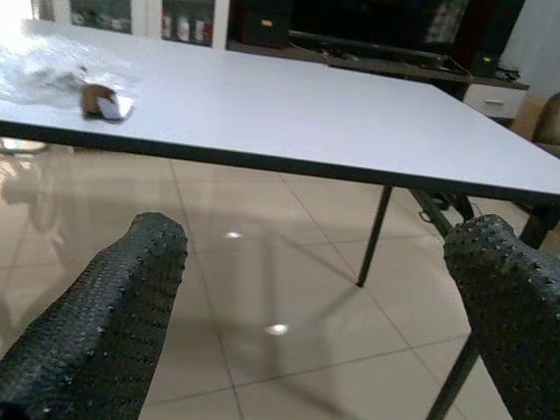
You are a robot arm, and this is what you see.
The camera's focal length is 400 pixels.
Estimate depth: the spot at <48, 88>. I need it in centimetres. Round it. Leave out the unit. 48
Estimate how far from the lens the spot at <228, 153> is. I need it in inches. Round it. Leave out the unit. 18
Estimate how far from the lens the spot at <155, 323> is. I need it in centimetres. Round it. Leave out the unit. 9
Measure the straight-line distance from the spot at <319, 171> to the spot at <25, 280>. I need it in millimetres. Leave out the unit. 1002
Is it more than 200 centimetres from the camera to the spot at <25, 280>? no
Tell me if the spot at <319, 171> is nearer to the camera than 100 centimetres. yes
